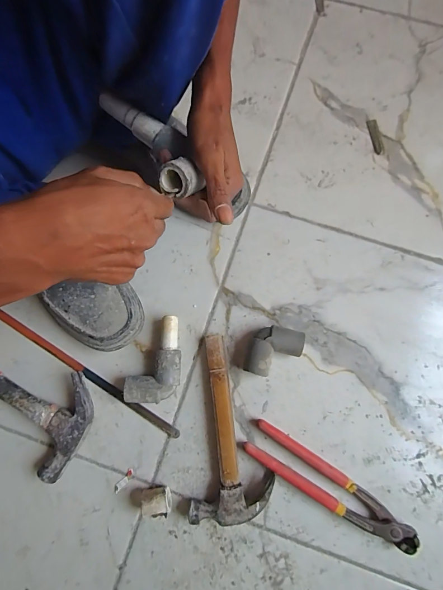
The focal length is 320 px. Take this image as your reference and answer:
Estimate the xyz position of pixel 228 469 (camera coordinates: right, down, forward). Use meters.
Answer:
(0.009, 0.212, 0.387)

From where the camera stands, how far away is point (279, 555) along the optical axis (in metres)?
0.384

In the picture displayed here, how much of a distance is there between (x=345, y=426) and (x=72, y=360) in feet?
1.215

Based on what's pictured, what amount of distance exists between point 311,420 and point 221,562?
199 mm

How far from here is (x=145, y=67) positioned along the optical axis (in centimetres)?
24.3

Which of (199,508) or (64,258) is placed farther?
(199,508)

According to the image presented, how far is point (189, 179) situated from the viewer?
279mm

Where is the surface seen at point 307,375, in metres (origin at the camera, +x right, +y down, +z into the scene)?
(0.115, 0.108, 0.424)

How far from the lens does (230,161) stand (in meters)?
0.291

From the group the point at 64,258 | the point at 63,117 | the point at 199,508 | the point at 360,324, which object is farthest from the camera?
the point at 360,324

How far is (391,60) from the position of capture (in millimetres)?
511

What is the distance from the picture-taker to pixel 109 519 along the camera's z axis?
39.5 cm

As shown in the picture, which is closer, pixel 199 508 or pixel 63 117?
pixel 63 117

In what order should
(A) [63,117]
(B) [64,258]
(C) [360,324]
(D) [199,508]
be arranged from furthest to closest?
(C) [360,324] > (D) [199,508] > (A) [63,117] > (B) [64,258]

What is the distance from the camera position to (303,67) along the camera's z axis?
514 mm

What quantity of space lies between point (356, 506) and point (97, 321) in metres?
0.390

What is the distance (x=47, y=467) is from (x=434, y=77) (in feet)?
2.604

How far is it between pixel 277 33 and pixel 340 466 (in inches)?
26.34

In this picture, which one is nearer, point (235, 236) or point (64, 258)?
point (64, 258)

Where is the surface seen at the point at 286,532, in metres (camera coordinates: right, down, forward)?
(0.080, 0.291, 0.389)

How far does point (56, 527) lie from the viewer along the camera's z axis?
1.287ft

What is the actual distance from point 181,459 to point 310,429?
0.558 feet

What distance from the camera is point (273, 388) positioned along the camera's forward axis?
0.421 m
